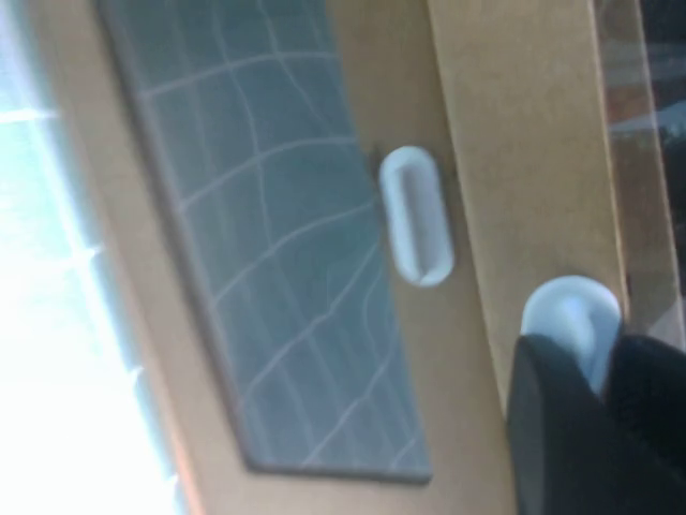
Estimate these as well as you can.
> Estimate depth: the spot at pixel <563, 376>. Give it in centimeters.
I'd estimate 9.6cm.
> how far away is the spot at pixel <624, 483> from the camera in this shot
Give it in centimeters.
About 6.5cm.
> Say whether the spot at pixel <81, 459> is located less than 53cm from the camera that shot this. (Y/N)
Y
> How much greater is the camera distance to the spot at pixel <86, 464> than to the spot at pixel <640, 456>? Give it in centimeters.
Estimated 17.7cm.
